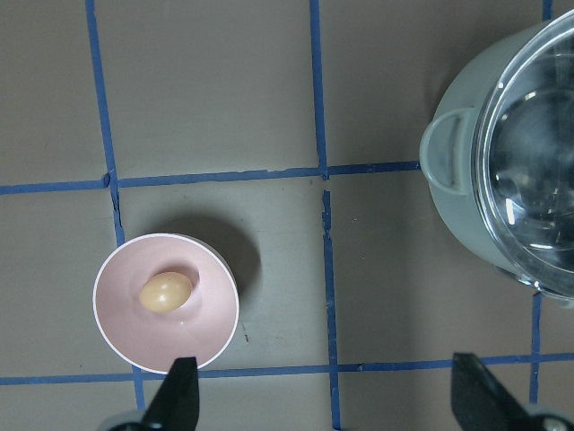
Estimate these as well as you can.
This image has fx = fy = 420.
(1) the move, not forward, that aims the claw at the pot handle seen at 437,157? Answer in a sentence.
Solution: To aim the arm at the pot handle seen at 437,157, jog it 0.118 m to the right and 0.086 m up.
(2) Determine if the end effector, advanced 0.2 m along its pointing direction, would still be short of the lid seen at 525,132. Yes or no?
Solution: Yes.
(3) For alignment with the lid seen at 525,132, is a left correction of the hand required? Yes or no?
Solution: No.
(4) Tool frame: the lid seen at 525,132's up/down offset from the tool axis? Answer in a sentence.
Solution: The up/down move of the end effector in its own frame that lines it up with the lid seen at 525,132 is 0.113 m up.
